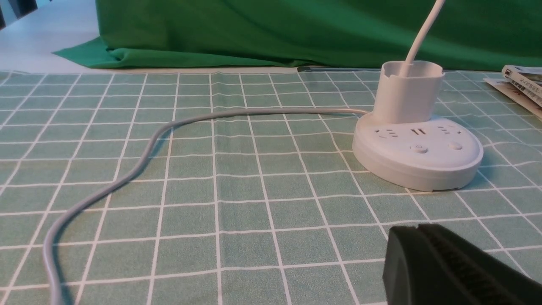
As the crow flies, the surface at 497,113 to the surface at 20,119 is 62.2 cm.
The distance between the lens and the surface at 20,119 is 46.5 cm.
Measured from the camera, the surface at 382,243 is 32.4 cm away.
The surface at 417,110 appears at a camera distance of 43.0 cm.
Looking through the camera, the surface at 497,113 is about 53.5 cm away.
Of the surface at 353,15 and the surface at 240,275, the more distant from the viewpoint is the surface at 353,15.
